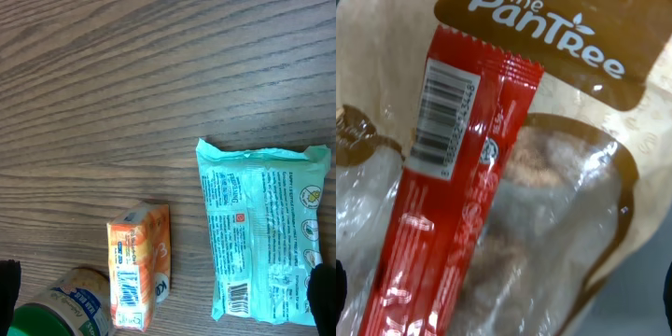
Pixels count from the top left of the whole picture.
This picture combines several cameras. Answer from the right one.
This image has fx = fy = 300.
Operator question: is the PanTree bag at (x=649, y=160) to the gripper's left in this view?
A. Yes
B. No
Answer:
B
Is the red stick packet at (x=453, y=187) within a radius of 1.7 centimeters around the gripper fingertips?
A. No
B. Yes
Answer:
A
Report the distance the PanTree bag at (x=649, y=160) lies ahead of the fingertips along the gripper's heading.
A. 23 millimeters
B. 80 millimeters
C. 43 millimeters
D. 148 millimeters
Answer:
A
